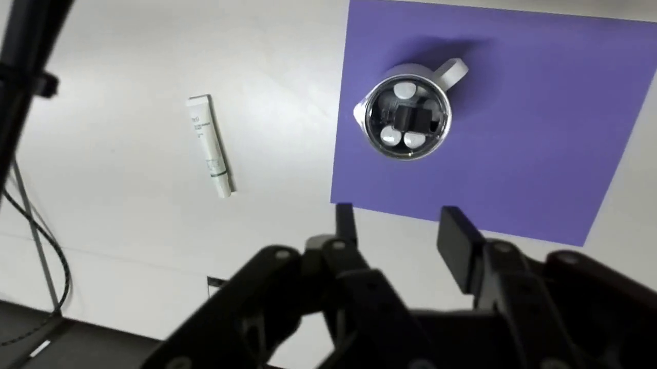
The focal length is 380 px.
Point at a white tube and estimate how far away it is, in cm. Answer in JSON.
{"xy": [208, 140], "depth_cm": 51.7}
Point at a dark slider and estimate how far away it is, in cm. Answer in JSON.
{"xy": [412, 119], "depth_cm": 36.8}
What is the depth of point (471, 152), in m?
0.462
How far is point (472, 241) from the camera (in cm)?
13.4
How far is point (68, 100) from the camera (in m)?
0.557
